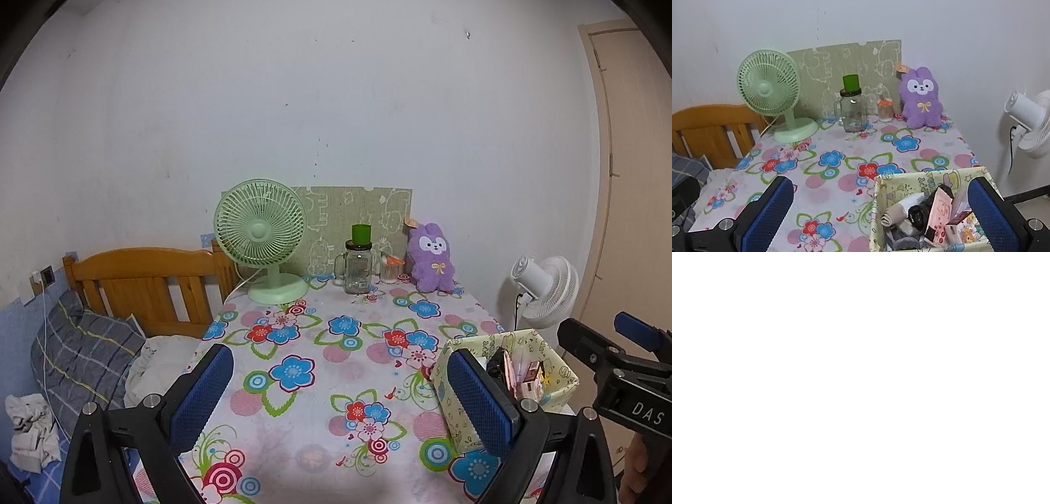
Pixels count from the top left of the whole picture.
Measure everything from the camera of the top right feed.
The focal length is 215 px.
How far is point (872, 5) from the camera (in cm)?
68.5
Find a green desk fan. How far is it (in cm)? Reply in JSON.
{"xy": [771, 92], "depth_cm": 56.7}
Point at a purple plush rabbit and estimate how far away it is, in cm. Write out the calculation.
Location: (921, 99)
Edge pixels: (901, 100), (938, 96)
Apparent size = √((938 − 901)² + (100 − 96)²) = 37 px
True size ≈ 12.9 cm
Depth = focal length × true size ÷ apparent size = 215 × 12.9 ÷ 37 = 75.0 cm
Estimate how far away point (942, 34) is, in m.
0.727
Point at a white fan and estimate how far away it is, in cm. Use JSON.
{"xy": [1039, 123], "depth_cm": 64.6}
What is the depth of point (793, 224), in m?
0.368
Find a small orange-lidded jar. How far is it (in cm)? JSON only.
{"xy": [885, 109], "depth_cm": 74.9}
